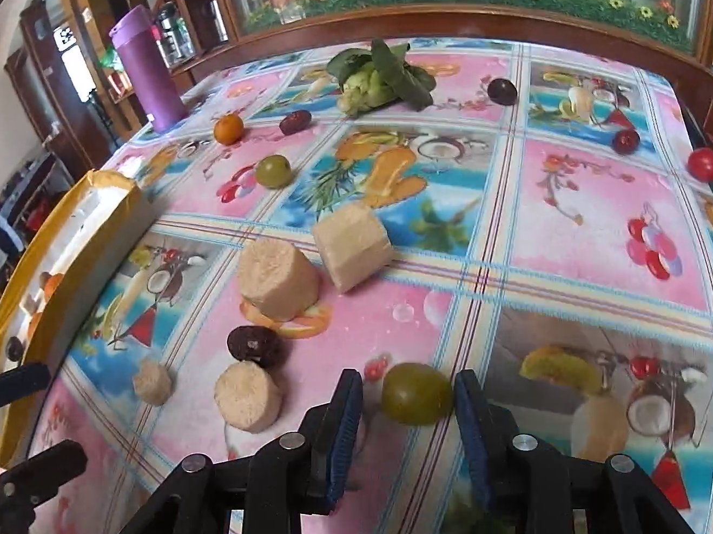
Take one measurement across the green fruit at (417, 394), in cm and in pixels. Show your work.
Actual span ≈ 2.3 cm
Endpoints: (417, 362), (417, 425)
Span in pixels = 425 - 362 = 63 px
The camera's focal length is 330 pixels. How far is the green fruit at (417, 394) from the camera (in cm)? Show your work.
Depth = focal length * actual span / span in pixels = 330 * 2.3 / 63 = 12.0 cm
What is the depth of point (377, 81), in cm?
24.3
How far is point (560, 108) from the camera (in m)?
0.246
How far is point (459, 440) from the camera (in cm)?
11.6
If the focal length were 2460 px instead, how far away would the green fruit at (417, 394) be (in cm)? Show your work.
Depth = focal length * actual span / span in pixels = 2460 * 2.3 / 63 = 89.8 cm
